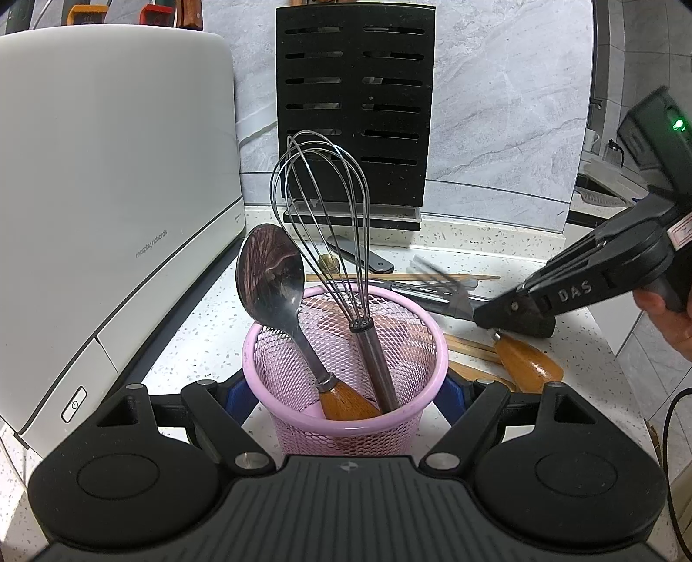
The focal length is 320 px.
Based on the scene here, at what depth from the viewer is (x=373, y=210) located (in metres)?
0.326

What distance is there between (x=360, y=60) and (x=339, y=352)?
0.248 meters

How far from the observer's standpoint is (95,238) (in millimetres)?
155

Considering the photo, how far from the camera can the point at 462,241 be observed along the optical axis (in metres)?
0.363

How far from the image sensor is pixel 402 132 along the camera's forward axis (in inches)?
10.84

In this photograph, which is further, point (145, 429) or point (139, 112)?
point (139, 112)

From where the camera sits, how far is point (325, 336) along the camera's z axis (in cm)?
18.1

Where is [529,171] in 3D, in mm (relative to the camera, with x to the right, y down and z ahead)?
(210, -128, 312)

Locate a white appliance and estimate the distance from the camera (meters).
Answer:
[108, 173], 0.155 meters

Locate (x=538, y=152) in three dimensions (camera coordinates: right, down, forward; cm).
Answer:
(21.6, -14.7, 29.8)

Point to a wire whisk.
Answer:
(323, 208)

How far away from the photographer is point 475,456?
6.1 cm

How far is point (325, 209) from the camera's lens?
347mm

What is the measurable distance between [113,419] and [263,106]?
33.9 cm

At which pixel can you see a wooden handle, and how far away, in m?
[348,403], 0.162 m

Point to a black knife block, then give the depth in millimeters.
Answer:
(356, 108), 270 millimeters

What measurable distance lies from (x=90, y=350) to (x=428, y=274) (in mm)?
303

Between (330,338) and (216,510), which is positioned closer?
(216,510)

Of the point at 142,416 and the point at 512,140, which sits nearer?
the point at 142,416

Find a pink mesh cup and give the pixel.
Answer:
(260, 342)

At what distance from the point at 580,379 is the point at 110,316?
1.153 ft

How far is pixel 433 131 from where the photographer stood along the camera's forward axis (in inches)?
12.22
